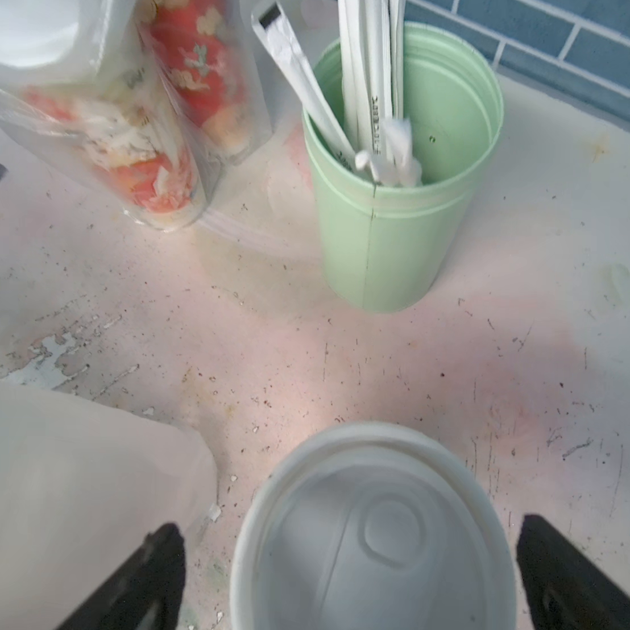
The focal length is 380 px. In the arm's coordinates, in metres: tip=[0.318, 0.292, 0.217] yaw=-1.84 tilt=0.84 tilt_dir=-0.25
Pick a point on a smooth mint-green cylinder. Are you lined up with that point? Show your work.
Smooth mint-green cylinder: at (388, 229)
Going straight down, the gripper lands at: (347, 499)
Offset right in the picture: about 0.022 m
Offset up in the picture: about 0.133 m
Picture right, in the arm's axes = (cos(yaw), sin(yaw)) = (cos(-1.84), sin(-1.84)) = (-0.266, -0.964)
Picture up, in the arm's axes = (-sin(yaw), cos(yaw)) = (0.964, -0.266)
Move = offset right * picture right + offset up * picture up = 0.022 * (-0.266, -0.964) + 0.133 * (0.964, -0.266) = (0.122, -0.057) m
Goal = tip + move = (0.318, 0.292) + (0.122, -0.057) = (0.440, 0.235) m
Distance to move = sqrt(0.122^2 + (-0.057)^2) = 0.135 m
Lined up (within 0.02 m)? 0.135 >= 0.02, so no
